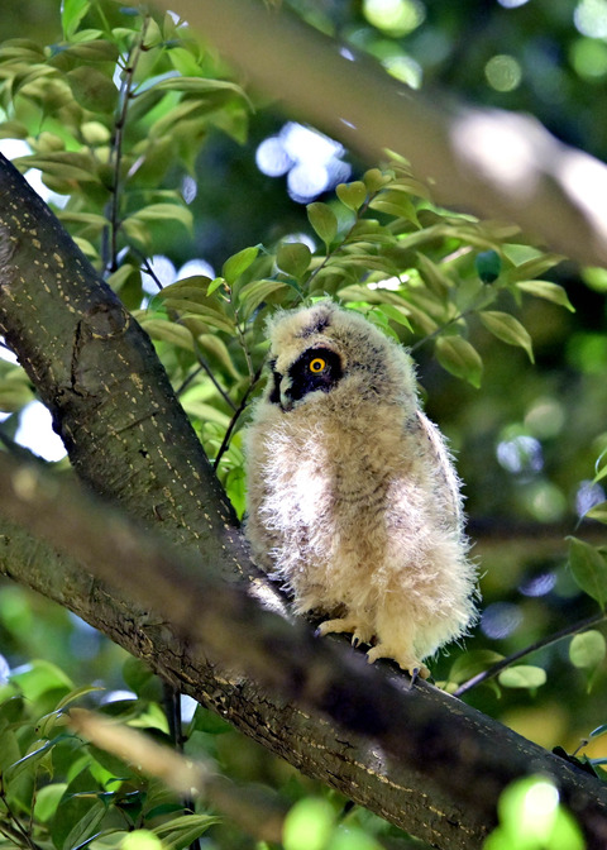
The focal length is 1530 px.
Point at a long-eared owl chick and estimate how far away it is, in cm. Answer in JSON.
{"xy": [357, 488], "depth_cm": 91.7}
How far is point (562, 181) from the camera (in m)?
0.564
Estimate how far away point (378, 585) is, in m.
0.904
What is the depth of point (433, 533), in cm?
91.8
